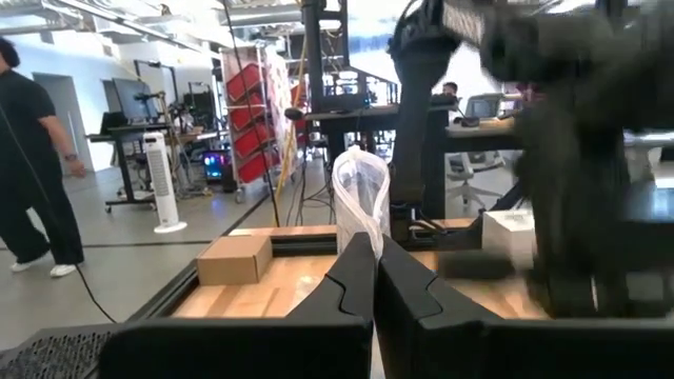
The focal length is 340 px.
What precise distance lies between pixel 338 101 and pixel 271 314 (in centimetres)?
73.8

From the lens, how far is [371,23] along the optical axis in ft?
3.106

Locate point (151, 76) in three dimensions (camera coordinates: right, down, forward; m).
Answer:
(-2.513, -1.552, 4.508)

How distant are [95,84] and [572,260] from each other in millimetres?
6115

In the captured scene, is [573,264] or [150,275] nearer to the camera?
[573,264]

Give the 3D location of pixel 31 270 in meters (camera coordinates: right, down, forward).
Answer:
(-2.332, 0.585, 2.549)

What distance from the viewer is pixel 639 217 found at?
0.551 ft

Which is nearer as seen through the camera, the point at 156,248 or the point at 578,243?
the point at 578,243

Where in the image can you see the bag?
(359, 200)

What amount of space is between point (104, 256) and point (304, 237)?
8.849 feet

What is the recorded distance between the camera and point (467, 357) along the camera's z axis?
4.4 cm

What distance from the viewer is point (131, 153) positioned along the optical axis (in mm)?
3735

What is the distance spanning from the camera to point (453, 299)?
6.5cm

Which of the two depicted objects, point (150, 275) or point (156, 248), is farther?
point (156, 248)

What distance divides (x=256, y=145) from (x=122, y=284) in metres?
1.964

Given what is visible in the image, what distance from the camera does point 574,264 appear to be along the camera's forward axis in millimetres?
201

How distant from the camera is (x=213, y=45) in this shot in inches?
191.47

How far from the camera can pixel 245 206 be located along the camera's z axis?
3.854 m
